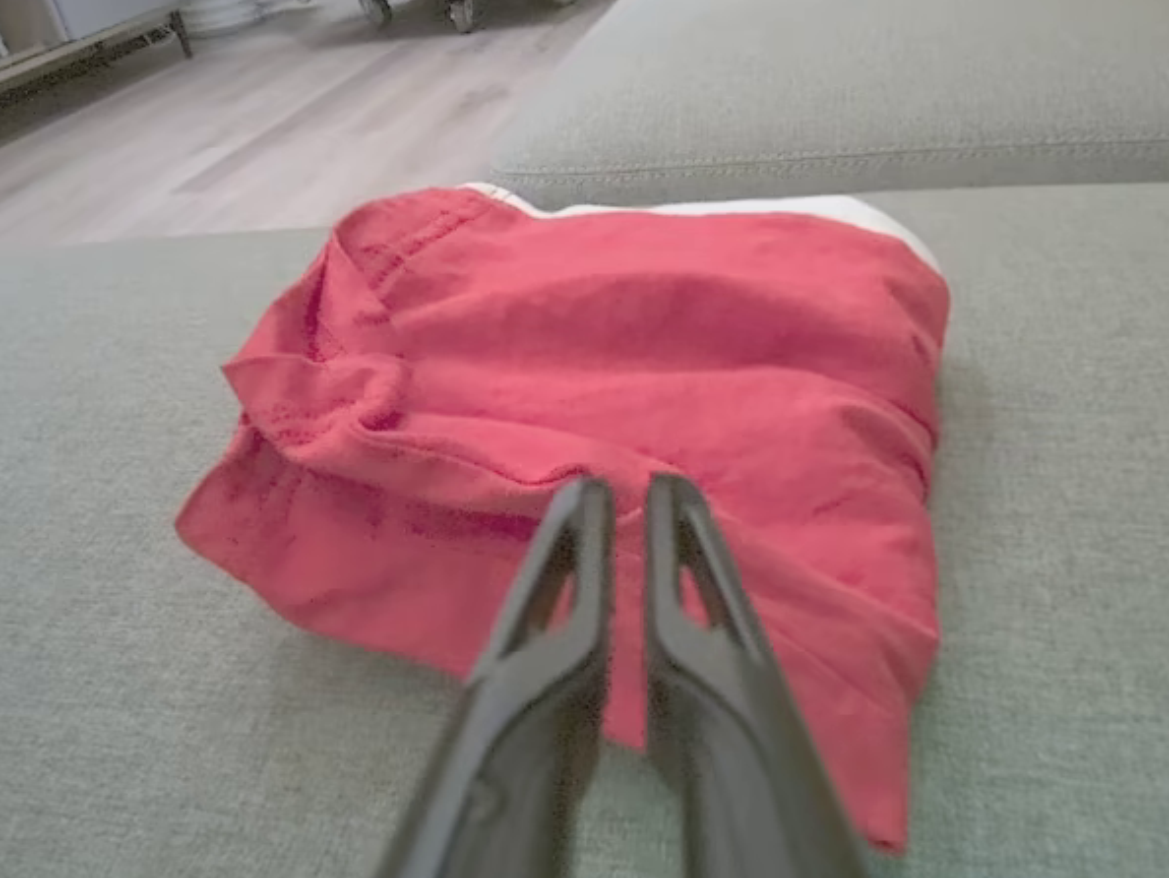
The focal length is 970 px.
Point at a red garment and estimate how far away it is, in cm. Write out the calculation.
Location: (498, 355)
Edges: (271, 309), (934, 559)
Span in pixels = sqrt((934 - 271)**2 + (559 - 309)**2) = 709 px
Real span ~ 16.1 cm
Depth = focal length * real span / span in pixels = 970 * 16.1 / 709 = 22.0 cm
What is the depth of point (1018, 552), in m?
0.219
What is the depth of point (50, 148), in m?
2.253
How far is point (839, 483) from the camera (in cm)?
19.8
